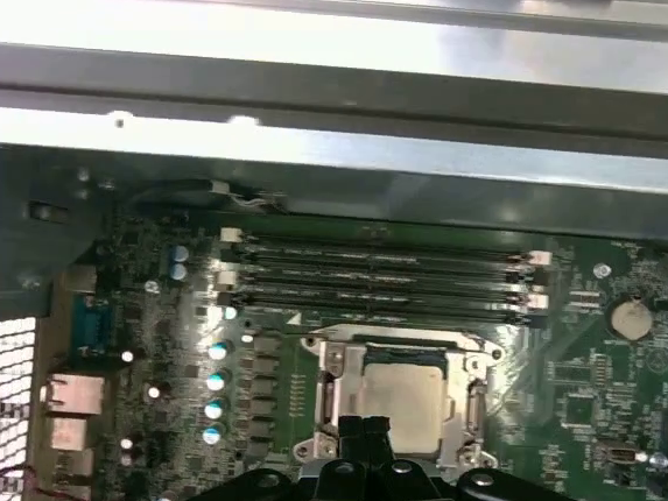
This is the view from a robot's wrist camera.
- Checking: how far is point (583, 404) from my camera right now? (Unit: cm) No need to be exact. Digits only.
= 23
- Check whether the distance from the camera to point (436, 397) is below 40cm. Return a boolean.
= True
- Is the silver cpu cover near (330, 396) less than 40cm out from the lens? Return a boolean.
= True
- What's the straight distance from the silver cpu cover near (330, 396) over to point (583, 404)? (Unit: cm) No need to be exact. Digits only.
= 13
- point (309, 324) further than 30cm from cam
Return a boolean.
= False
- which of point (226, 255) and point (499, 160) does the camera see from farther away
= point (226, 255)
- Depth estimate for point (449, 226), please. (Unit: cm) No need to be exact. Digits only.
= 23
